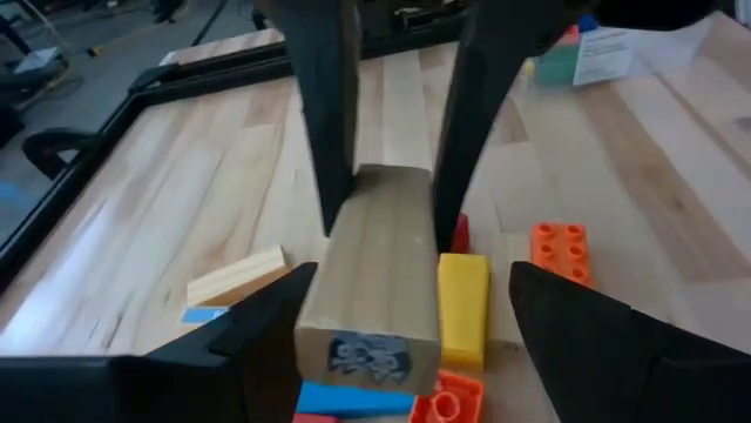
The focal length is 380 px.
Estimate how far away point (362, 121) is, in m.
0.41
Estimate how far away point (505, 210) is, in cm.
28.5
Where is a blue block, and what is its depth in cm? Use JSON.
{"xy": [340, 401], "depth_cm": 20.5}
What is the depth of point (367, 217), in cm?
9.6
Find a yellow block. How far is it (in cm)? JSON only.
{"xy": [462, 268], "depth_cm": 22.6}
